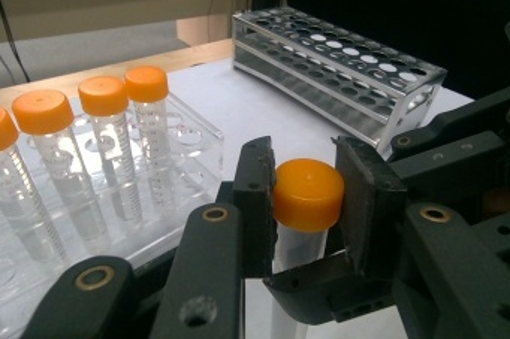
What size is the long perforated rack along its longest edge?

About 25.6 cm.

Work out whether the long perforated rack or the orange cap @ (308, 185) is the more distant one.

The long perforated rack.

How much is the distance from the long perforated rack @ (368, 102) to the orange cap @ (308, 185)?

About 26.9 cm.

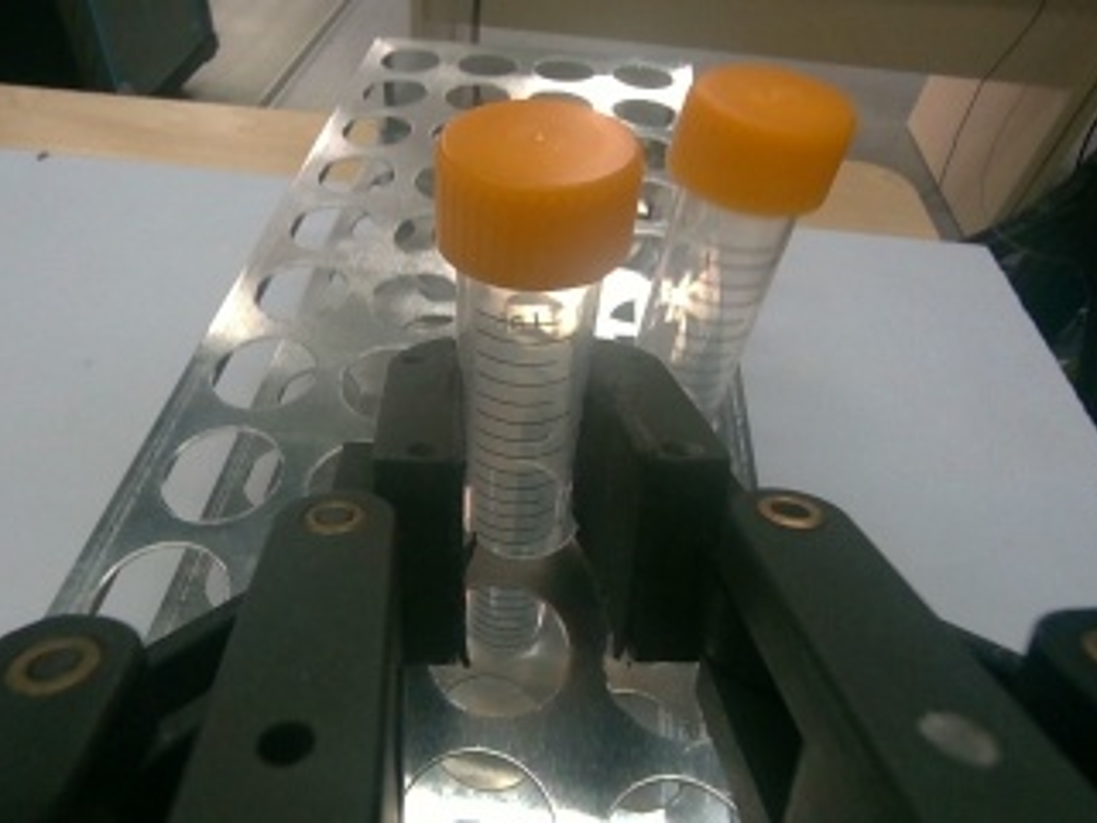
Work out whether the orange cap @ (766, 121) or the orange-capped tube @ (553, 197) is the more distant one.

The orange cap.

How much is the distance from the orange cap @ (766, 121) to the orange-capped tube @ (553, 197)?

About 4.0 cm.

